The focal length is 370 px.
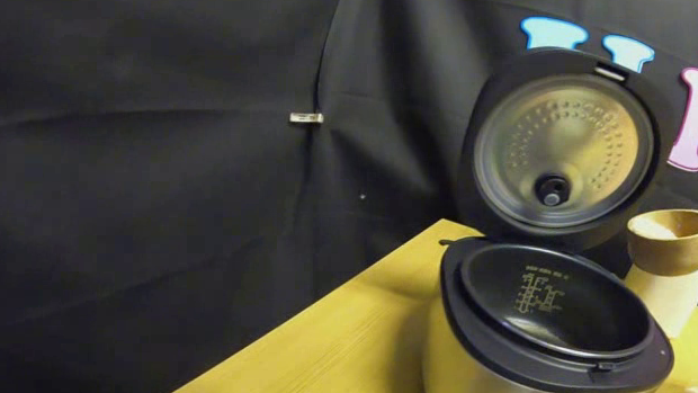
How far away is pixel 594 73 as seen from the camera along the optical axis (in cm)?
26.5

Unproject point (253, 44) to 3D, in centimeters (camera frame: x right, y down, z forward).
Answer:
(-24.0, -41.2, 76.9)

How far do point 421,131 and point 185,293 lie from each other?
75.1 centimetres

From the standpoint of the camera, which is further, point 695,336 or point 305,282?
point 305,282

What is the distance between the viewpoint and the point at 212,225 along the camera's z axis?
825mm

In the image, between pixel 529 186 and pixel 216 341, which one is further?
pixel 216 341

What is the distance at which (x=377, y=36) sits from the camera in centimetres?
93.9

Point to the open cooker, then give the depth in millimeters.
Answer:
[551,346], 203 millimeters

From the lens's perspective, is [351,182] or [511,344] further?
[351,182]

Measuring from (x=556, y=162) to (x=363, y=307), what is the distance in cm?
34.0

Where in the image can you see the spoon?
(678, 239)

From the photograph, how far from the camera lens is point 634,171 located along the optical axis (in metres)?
0.316

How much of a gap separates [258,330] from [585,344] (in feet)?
3.095

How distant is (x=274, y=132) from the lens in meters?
0.914

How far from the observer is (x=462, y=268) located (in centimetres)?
31.6

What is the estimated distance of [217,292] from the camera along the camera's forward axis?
872 millimetres

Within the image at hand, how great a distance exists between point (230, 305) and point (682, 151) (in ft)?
4.090

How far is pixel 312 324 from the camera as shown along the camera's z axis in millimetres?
437

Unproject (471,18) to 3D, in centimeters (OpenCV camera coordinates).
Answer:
(28.6, -55.3, 81.5)
